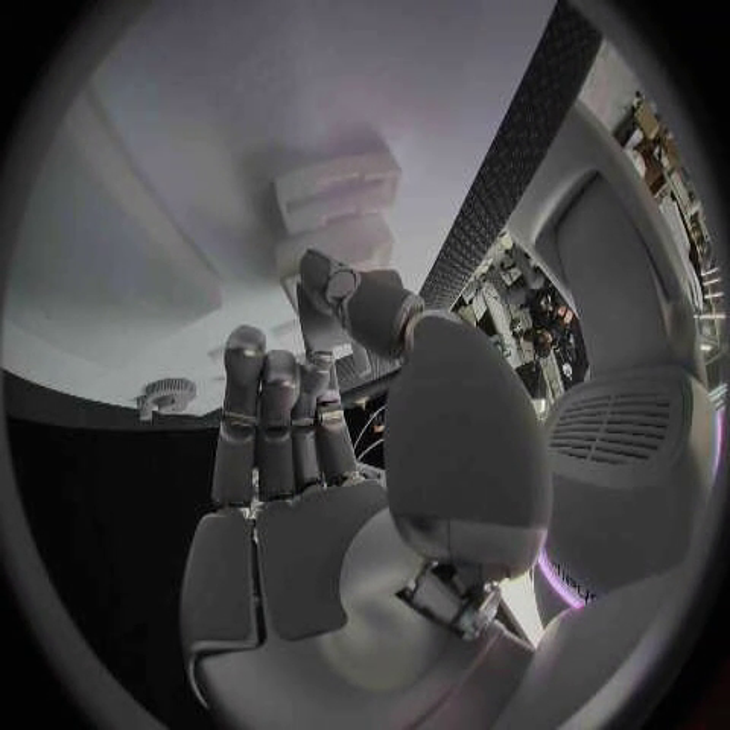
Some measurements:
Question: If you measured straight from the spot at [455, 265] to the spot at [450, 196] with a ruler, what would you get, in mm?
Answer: approx. 109 mm

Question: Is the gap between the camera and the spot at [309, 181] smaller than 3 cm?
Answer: no

